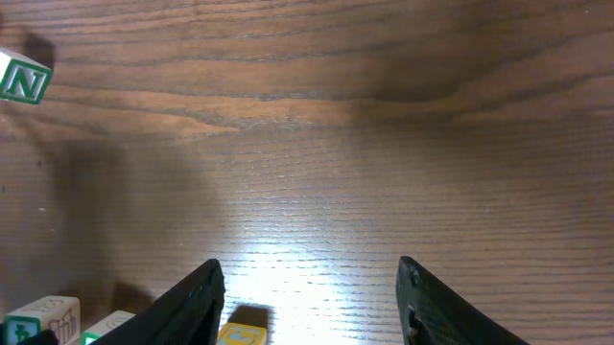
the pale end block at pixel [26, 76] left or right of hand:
Left.
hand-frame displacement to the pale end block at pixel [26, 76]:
Left: 0.197 metres, then up: 0.042 metres, then forward: 0.153 metres.
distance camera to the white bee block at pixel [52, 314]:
0.212 metres.
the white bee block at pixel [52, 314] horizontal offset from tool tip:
Left: 0.174 metres.
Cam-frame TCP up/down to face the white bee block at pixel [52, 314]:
Down.
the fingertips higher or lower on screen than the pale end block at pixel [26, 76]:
Lower.
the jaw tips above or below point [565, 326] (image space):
Above.
